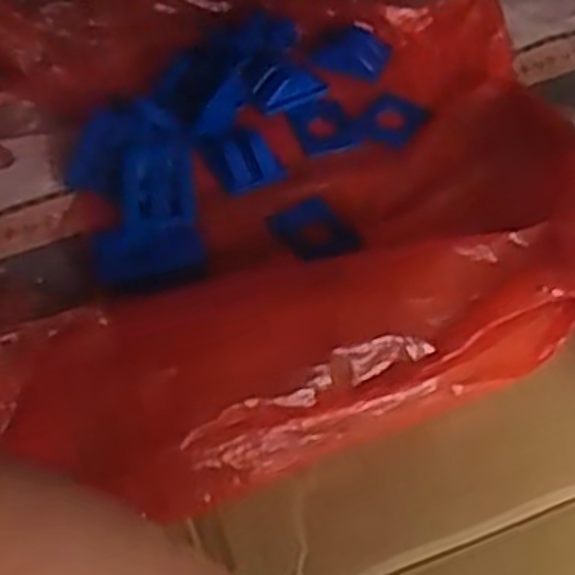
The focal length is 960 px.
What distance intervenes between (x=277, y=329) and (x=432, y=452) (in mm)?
79

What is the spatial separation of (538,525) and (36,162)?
31.9 centimetres

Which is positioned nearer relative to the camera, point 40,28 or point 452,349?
point 452,349

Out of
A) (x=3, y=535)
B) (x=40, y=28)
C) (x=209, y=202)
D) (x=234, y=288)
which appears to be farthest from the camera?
(x=40, y=28)

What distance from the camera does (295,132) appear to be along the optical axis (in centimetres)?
53.3

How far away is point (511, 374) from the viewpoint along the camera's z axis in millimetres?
400

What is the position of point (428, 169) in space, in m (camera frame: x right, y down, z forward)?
(0.075, -0.063, 0.504)

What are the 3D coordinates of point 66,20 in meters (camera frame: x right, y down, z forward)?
(-0.129, -0.157, 0.564)

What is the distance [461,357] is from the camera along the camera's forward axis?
0.385m

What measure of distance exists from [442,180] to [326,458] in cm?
18.1

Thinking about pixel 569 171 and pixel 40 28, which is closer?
pixel 569 171

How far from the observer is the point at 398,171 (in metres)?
0.504

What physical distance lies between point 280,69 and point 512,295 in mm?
215

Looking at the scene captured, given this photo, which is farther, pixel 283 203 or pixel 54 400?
pixel 283 203

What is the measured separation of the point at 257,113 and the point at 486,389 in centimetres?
21.9

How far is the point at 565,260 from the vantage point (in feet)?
1.404

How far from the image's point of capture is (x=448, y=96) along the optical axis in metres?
0.552

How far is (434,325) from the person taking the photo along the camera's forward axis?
1.295 feet

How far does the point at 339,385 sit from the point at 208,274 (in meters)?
0.103

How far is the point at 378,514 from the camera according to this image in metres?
0.371

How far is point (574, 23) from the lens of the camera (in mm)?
610

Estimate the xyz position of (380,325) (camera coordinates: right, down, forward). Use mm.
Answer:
(38, 15, 388)

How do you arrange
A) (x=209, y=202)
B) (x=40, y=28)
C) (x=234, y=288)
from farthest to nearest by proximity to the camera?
(x=40, y=28)
(x=209, y=202)
(x=234, y=288)
